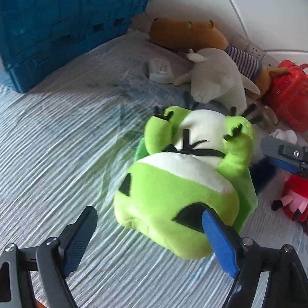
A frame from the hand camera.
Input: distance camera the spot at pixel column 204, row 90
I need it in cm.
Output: Looks like 33.7 centimetres.
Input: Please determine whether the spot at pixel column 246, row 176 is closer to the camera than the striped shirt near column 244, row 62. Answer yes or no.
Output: Yes
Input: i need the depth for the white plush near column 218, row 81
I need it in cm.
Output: Looks like 33.5 centimetres.
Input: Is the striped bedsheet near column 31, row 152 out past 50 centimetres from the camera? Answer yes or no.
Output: No
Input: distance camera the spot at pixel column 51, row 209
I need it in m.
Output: Approximately 0.190 metres.
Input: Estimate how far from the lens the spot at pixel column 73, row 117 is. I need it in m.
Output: 0.278 metres or so.
